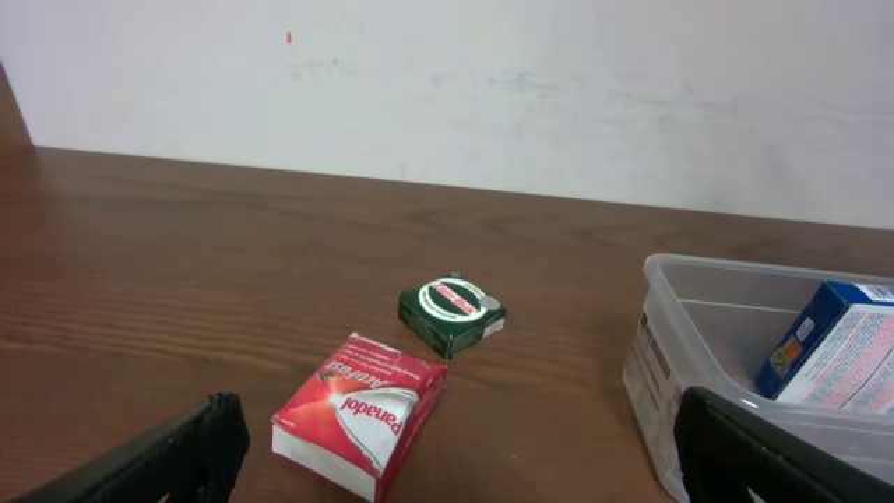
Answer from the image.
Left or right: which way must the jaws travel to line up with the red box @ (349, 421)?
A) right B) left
B)
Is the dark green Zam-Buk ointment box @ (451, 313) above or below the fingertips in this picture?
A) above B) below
A)
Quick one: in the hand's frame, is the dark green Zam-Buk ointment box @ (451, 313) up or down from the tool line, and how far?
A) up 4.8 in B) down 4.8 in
B)
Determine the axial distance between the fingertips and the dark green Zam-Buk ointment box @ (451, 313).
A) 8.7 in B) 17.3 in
A)
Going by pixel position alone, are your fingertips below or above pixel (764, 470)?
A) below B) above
B)
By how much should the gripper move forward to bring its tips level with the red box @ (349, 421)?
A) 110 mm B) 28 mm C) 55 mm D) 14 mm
A)
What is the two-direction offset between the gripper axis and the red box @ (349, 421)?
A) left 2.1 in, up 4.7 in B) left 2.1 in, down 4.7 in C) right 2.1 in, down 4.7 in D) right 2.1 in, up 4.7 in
B)
